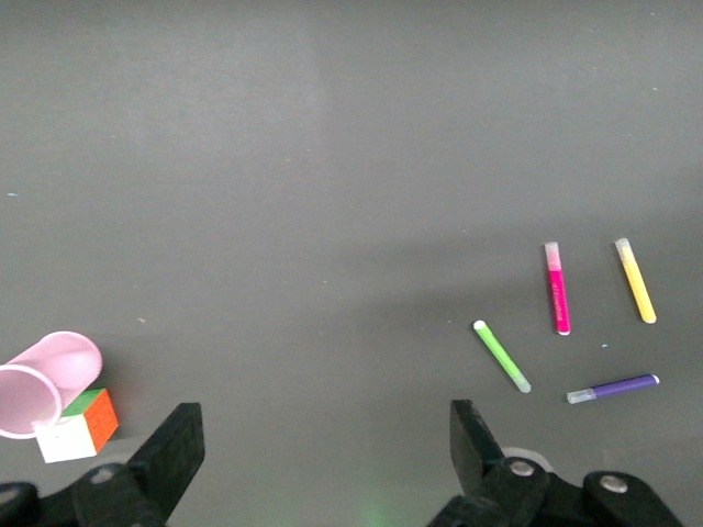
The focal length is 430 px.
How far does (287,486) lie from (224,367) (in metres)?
0.212

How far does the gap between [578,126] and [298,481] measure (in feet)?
2.010

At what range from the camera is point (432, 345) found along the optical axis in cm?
57.9

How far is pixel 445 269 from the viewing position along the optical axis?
553 millimetres

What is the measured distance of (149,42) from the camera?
18.15 inches

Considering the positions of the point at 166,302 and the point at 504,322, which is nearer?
the point at 166,302

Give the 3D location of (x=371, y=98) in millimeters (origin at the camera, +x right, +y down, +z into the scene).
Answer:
(20, -197, 492)

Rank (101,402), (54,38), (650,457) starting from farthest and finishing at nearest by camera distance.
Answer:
(650,457), (101,402), (54,38)

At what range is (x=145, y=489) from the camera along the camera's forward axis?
0.113 m

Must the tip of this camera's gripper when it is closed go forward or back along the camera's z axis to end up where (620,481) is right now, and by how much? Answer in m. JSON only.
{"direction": "back", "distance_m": 0.069}

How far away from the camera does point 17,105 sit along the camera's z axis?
468 mm

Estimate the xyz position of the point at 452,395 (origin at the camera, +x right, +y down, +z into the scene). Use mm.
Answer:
(138, 181, 602)

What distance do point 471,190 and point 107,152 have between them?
0.435 metres

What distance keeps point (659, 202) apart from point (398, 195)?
0.345 metres

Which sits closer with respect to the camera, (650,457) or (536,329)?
(536,329)

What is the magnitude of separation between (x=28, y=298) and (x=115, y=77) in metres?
0.292

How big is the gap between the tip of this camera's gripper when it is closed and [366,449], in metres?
0.495

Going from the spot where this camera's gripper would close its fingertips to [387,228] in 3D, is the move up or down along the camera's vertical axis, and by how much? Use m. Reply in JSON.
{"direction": "up", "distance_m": 0.111}

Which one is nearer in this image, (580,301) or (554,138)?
(554,138)

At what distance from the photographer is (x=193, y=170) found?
0.499 metres

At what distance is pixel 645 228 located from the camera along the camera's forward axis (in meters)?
0.557

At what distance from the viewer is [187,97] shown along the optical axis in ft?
1.568

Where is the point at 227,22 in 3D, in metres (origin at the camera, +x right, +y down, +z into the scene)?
(-0.139, -0.268, 0.461)

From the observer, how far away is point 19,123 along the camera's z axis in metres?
0.473

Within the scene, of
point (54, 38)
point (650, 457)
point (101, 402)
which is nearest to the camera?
point (54, 38)

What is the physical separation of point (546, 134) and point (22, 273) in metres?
0.663

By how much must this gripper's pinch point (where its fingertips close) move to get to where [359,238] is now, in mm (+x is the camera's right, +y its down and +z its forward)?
(16, -99, 370)
